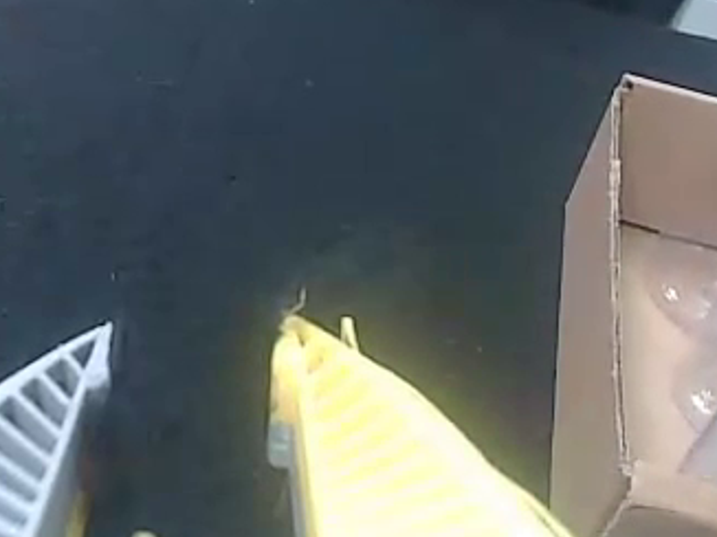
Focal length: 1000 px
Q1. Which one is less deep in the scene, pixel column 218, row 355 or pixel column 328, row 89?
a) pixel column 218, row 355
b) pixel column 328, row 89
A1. a)

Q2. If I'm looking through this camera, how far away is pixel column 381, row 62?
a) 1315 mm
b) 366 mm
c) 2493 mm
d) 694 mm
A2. b)

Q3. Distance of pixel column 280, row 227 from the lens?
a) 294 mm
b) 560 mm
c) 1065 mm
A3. a)

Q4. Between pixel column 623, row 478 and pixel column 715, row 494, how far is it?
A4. 17 mm

